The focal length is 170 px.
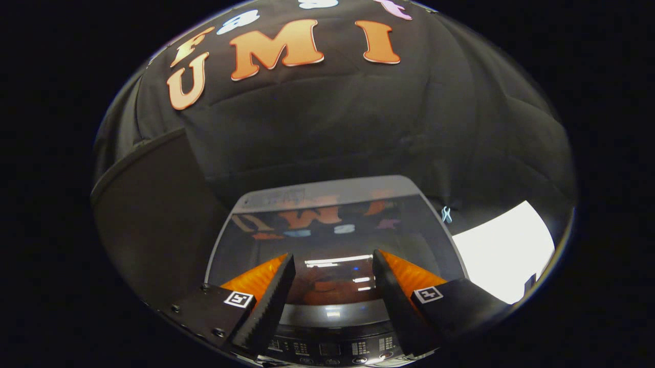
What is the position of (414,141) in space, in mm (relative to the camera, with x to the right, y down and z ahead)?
(396, -272, 697)

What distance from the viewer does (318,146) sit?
68.2cm

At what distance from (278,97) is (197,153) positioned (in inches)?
20.74

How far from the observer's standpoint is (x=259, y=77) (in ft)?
1.508

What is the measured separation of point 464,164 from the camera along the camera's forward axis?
78.7 centimetres

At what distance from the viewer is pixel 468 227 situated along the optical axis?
3.051 feet

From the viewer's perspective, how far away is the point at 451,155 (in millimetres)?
751

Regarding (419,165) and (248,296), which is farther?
(419,165)

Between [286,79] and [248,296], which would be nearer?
[248,296]

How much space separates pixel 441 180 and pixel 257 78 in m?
1.120

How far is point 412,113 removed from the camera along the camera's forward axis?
23.97 inches

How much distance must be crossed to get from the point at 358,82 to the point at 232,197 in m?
0.898

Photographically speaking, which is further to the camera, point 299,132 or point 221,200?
point 221,200

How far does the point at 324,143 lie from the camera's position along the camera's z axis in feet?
2.220

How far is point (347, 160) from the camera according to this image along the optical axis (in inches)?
28.90

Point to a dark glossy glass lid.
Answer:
[327,240]

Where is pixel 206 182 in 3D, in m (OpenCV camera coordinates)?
(-0.697, -0.056, 0.747)

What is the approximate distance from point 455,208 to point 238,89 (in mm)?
1559
